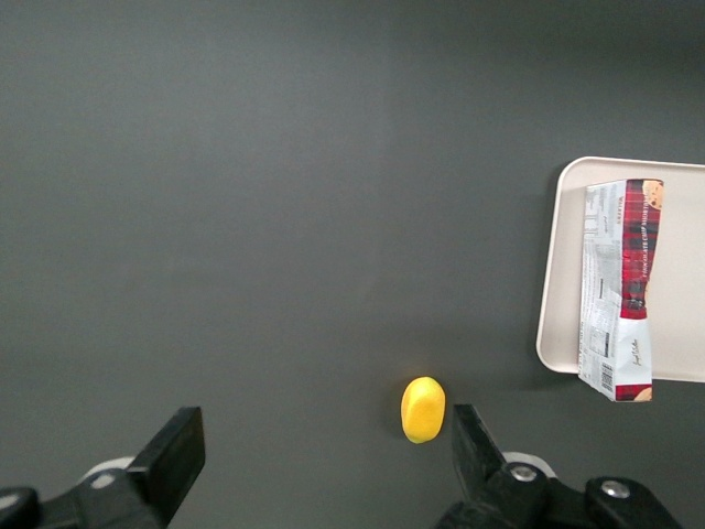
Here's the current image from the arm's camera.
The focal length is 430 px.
Please report the distance between the lens and the point at <328, 504>. I need it in m. Roughly is fine.
0.57 m or so.
depth of the point at <324, 298>
I need it in m. Roughly is fine.
0.53 m.
Tell me how far into the scene the box at <619, 288> sits, measured from the camera. I need it in m. Roughly is fine.
About 0.45 m from the camera.
Please report the distance between the lens and the point at <228, 173>. I need it in m. Roughly is fine.
0.51 m.
Say how far the point at <228, 173> is from the box at <619, 288>. I need it in m. Roughly is fine.
Close to 0.46 m.
